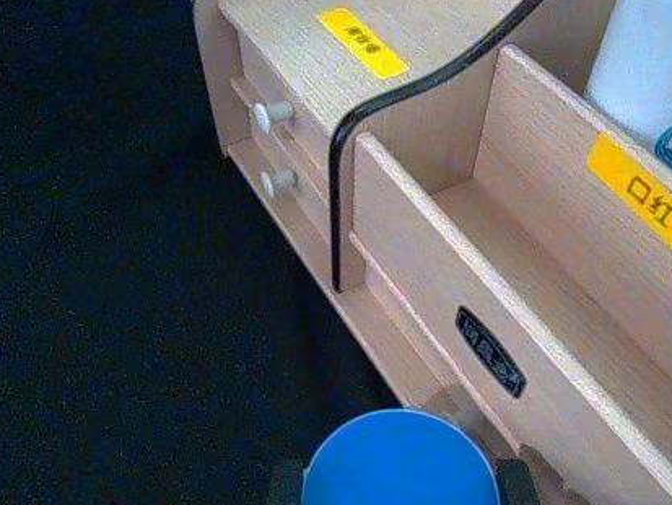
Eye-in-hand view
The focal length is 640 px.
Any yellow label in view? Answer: yes
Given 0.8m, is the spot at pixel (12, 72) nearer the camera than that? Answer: yes
